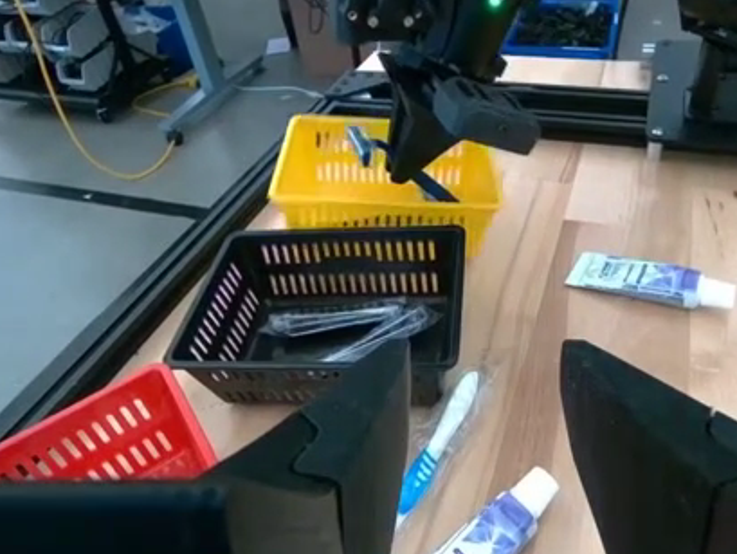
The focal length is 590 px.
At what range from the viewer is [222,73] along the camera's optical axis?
2812 millimetres

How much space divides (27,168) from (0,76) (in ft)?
2.194

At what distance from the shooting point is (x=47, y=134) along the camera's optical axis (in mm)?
2776

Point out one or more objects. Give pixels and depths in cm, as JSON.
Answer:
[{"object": "toothbrush", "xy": [444, 435], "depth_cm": 30.4}, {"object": "tube", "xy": [489, 529], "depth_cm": 25.5}, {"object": "black basket", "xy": [327, 300], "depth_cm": 40.4}]

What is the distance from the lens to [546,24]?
2425 millimetres

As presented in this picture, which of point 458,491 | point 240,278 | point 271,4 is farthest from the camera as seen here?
point 271,4

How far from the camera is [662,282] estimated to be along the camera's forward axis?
0.346 meters

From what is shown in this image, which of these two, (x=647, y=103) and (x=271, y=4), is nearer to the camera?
(x=647, y=103)

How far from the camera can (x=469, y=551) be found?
0.828 feet

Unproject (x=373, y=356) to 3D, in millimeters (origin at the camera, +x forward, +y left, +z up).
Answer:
(99, -1, -13)

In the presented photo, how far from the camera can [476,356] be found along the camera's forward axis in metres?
0.350

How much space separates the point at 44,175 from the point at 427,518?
2.618 m

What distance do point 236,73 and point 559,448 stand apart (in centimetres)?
286.6

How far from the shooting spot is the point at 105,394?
30.2 centimetres

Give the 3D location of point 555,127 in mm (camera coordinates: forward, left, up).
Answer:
(515, -171, 137)

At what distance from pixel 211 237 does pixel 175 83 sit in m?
2.799

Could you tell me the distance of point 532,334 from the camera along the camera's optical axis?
13.94 inches

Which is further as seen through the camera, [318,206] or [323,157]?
[323,157]
